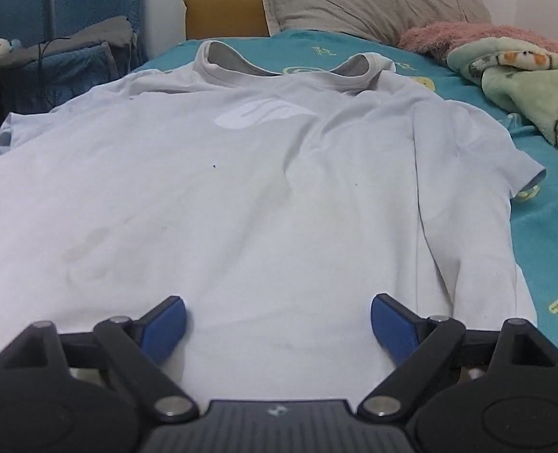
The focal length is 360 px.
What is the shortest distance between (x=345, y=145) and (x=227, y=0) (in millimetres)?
835

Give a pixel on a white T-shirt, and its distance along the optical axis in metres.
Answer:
(225,190), 0.224 metres

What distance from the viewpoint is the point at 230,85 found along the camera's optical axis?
16.83 inches

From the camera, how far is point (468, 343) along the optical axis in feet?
0.265

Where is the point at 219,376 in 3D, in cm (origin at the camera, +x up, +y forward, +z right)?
(-5.6, 12.5, -2.2)

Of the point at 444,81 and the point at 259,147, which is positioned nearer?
the point at 259,147

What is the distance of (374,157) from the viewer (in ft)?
0.859

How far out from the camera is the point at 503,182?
0.790ft

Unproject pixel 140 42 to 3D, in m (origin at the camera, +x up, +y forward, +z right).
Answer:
(0.636, 1.054, -0.480)

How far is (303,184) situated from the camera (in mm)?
234

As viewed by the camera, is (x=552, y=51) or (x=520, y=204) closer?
(x=520, y=204)

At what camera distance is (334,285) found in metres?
0.168

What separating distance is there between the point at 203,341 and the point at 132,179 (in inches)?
5.60

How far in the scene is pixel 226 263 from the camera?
17.6 cm

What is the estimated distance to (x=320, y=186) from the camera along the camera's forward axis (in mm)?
233

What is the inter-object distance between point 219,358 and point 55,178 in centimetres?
19.9

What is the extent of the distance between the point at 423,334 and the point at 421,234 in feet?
0.364

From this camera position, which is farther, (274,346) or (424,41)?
(424,41)
